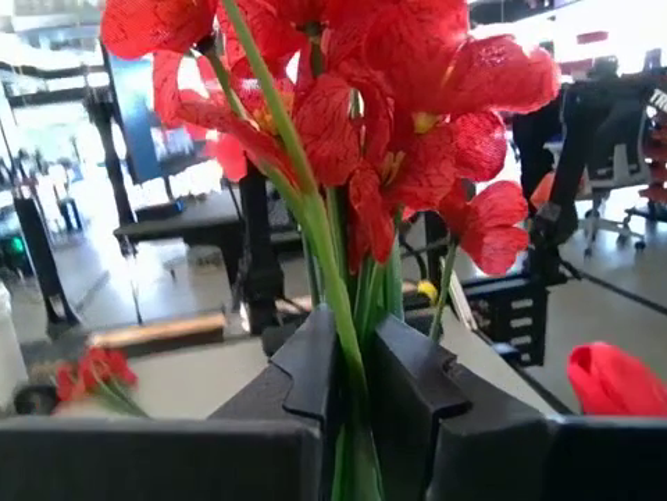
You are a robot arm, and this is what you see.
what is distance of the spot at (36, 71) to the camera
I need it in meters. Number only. 4.21
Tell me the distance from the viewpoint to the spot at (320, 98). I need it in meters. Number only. 0.09
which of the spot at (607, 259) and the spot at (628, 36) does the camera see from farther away spot at (628, 36)
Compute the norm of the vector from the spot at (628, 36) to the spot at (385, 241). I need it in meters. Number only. 4.72
